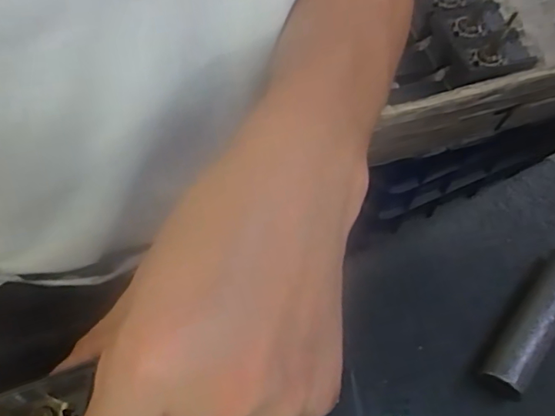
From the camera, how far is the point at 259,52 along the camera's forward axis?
31.5cm

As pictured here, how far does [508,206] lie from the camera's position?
0.353m

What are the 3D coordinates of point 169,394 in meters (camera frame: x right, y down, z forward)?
(-0.032, 0.055, 0.149)

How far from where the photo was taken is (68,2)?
232mm

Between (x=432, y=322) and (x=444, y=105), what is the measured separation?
0.319 metres

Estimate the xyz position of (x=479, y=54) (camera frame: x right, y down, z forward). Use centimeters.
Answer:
(20.8, -15.5, 58.6)

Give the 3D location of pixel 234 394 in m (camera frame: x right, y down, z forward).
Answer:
(-0.013, 0.056, 0.154)

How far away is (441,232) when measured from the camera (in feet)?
1.116

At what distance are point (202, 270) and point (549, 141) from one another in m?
0.701

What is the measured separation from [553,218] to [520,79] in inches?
10.56

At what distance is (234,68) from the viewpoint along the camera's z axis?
1.037 feet

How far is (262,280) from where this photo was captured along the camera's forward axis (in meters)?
0.172

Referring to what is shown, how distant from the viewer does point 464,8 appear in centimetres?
61.5

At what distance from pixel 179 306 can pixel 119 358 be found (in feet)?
0.077

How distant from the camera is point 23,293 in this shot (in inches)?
16.61

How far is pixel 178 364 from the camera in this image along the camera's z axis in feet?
0.495
